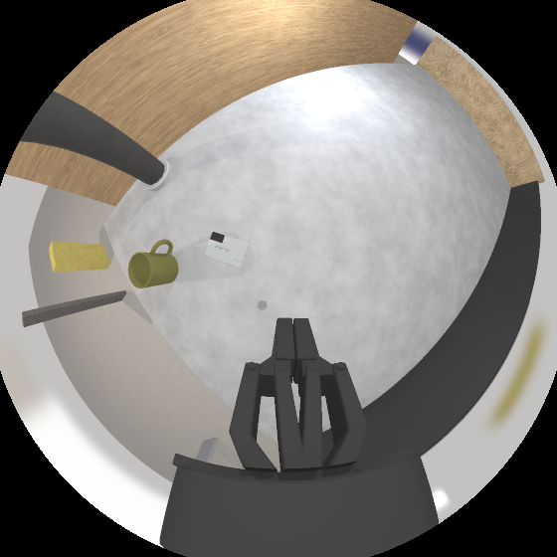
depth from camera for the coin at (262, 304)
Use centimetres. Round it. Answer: about 38cm
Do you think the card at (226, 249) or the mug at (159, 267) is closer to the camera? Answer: the mug
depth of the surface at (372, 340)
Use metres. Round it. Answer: about 0.38m
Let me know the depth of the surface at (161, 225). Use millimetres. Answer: about 367mm
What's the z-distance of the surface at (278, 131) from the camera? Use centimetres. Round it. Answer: about 35cm
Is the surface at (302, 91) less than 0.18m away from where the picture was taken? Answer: no
